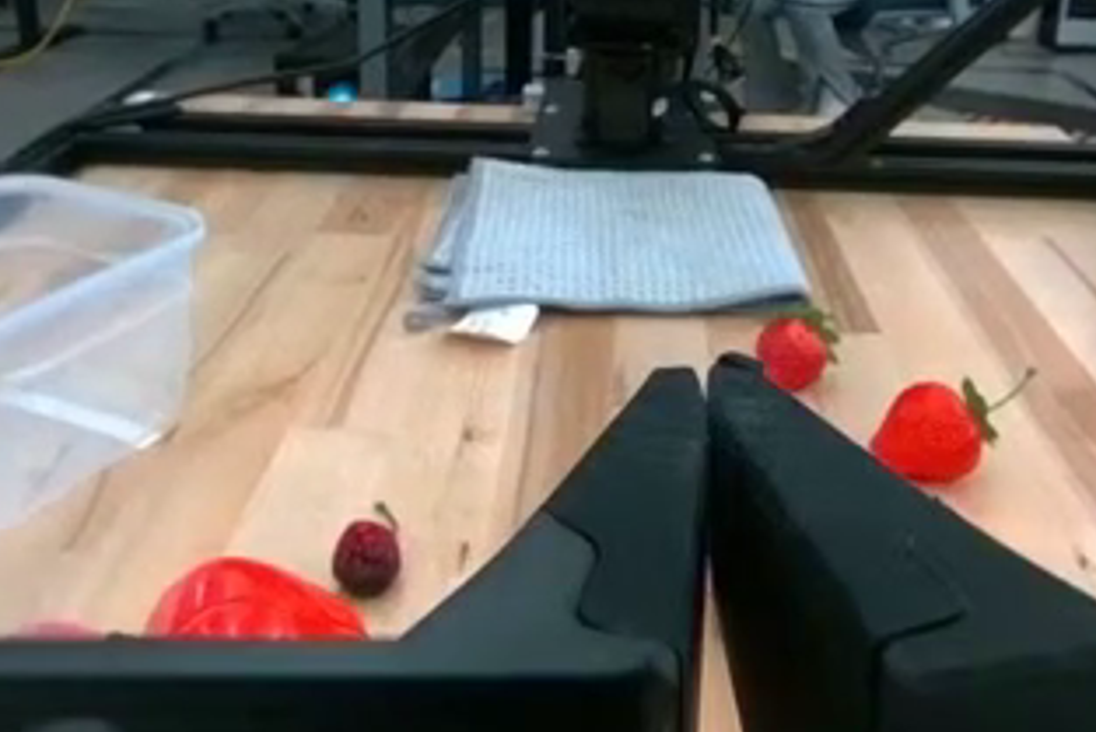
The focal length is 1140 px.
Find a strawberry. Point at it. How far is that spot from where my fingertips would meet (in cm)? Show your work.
Where the fingertips would meet: pixel (698, 420), depth: about 11.0 cm
Strawberry: pixel (936, 432), depth: about 43.2 cm
Ahead = object depth - fingertip depth = 43.2 - 11.0 = 32.2 cm
Right of the fingertips: about 12.1 cm
Down from the fingertips: about 6.1 cm
Straight-line distance = sqrt(ahead^2 + right^2 + down^2) = sqrt(32.2^2 + 12.1^2 + 6.1^2) = 34.9 cm
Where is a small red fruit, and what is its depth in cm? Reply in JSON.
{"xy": [365, 555], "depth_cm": 37.2}
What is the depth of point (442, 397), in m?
0.502
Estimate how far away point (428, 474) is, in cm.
44.4
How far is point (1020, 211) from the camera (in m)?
0.767
